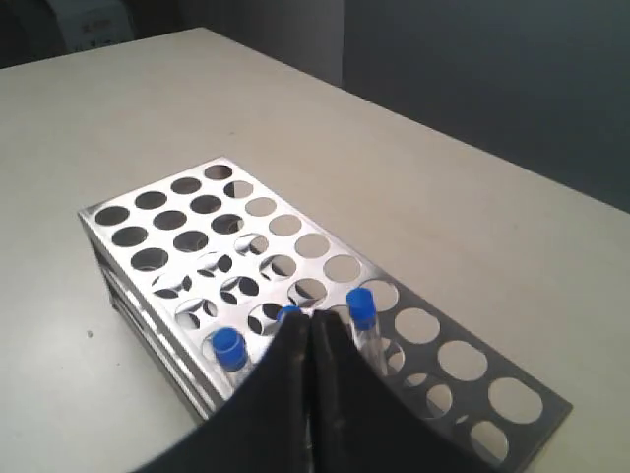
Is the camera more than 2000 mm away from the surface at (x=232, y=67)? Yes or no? No
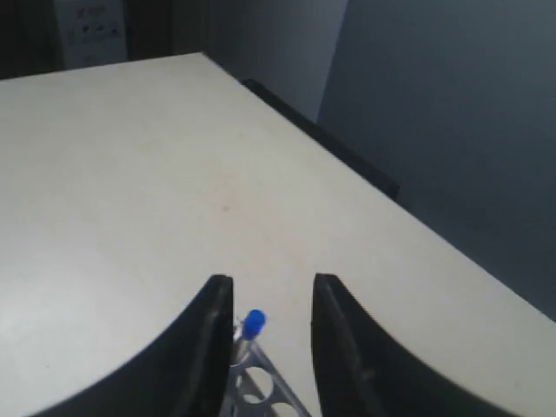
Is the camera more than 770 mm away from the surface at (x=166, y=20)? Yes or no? Yes
